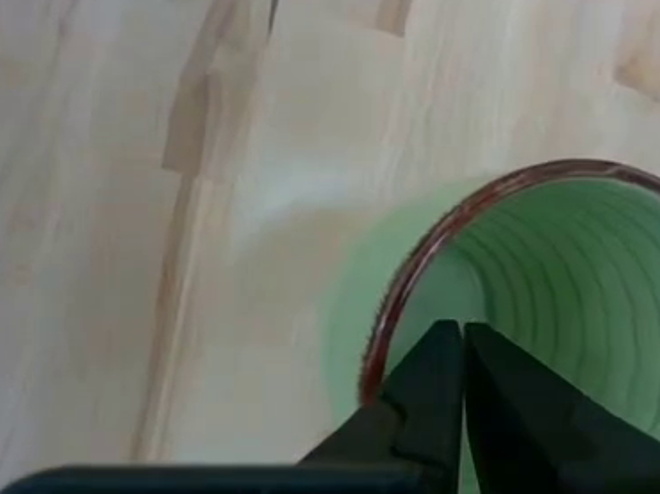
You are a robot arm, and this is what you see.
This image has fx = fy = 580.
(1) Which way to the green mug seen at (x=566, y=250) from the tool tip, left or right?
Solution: Right
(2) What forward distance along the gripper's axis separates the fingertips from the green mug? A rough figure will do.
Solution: 5cm
